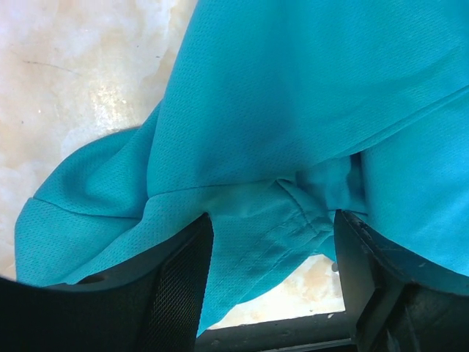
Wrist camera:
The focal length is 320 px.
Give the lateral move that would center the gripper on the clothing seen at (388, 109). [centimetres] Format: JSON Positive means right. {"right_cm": 4.6}
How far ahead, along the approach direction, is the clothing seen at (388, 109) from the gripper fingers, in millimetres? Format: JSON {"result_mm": 24}
